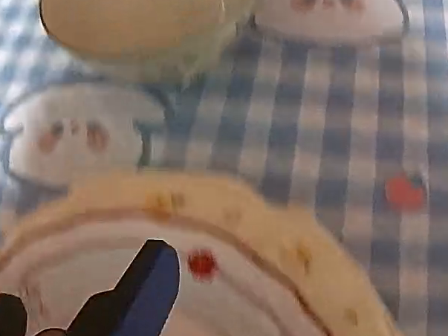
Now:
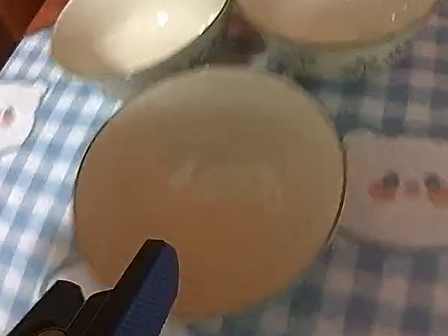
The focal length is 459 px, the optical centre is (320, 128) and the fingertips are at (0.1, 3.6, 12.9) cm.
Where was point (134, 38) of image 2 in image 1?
out of view
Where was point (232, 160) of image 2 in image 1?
out of view
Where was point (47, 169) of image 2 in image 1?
[6, 28]
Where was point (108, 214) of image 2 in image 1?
[71, 12]
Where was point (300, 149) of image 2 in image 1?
out of view
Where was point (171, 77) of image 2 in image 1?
out of view
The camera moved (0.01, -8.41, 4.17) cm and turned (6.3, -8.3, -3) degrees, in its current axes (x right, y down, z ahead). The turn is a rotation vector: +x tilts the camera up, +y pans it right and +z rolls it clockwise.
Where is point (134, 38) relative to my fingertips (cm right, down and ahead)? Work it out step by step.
Same point in image 1: out of view, so can't triangulate
Depth by eye ≈ 31.0 cm
Right of the camera ≈ -13.5 cm
Down from the camera ≈ -6.6 cm
From the fingertips = (right, down, depth) - fingertips = (-13.5, -6.6, 31.0) - (0.1, 3.6, 12.9) = (-13.6, -10.2, 18.1) cm
Between the fingers? no
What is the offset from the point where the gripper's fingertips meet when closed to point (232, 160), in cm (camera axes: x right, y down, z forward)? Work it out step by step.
Same point in image 1: out of view, so can't triangulate
Depth by eye ≈ 22.8 cm
Right of the camera = (x - centre x) × depth / focal length = (232 - 320) × 22.8 / 459 = -4.4 cm
Down from the camera = (y - centre y) × depth / focal length = (160 - 128) × 22.8 / 459 = 1.6 cm
From the fingertips = (right, down, depth) - fingertips = (-4.4, 1.6, 22.8) - (0.1, 3.6, 12.9) = (-4.5, -2.0, 9.9) cm
Between the fingers? no
